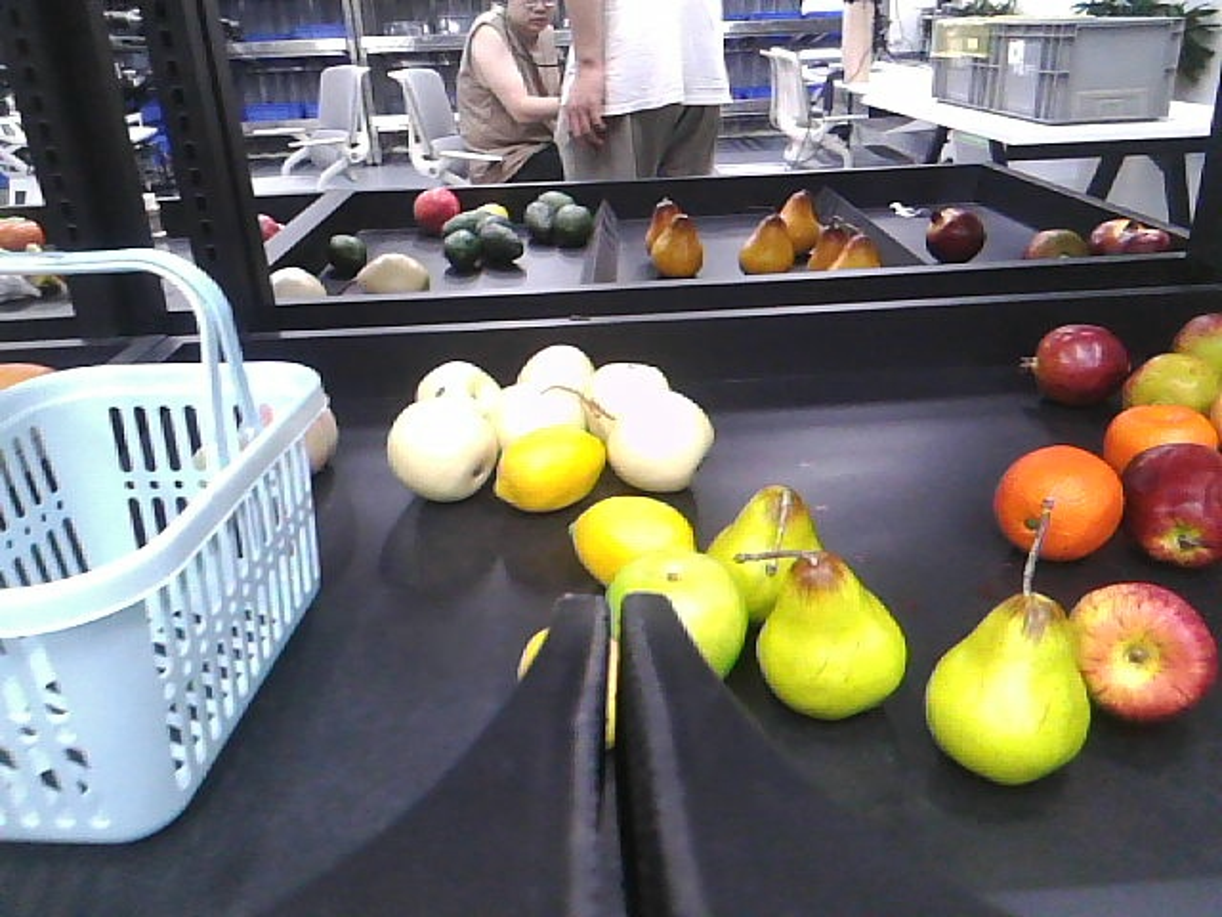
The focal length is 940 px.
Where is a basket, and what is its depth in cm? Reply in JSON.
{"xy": [153, 572], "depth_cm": 39.7}
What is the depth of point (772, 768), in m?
0.078
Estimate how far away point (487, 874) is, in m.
0.062
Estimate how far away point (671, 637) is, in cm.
10.3
